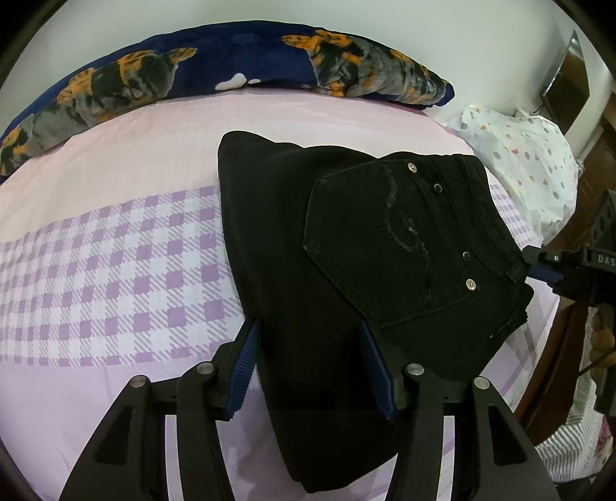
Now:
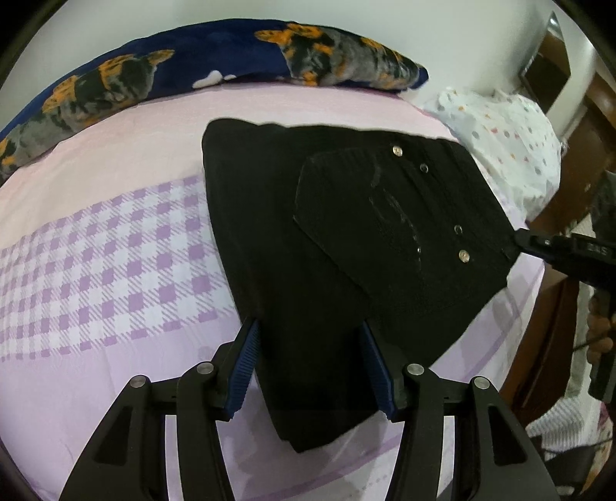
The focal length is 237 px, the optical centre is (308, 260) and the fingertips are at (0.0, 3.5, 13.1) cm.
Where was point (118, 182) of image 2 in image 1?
[129, 186]
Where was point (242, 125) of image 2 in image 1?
[259, 139]
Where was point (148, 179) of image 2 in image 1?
[162, 185]
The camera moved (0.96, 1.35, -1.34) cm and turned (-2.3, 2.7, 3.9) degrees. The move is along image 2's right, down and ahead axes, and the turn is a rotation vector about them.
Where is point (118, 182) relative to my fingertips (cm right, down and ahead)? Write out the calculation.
Match in image 1: (129, 186)
Lens distortion: too large to triangulate
Estimated depth ≈ 17.4 cm
Right of the camera ≈ -19.5 cm
Down from the camera ≈ -7.9 cm
Offset = (right, down, depth) − fingertips = (-19.5, -7.9, 17.4) − (0.0, 3.5, 13.1) = (-19.5, -11.4, 4.3) cm
Would the fingertips close on that exact spot? no
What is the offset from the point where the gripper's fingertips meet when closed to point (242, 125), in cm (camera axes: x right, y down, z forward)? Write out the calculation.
Match in image 1: (259, 139)
Lens distortion: too large to triangulate
Estimated depth ≈ 17.0 cm
Right of the camera ≈ -5.5 cm
Down from the camera ≈ -11.3 cm
Offset = (right, down, depth) − fingertips = (-5.5, -11.3, 17.0) − (0.0, 3.5, 13.1) = (-5.5, -14.8, 3.9) cm
Would the fingertips close on that exact spot? no
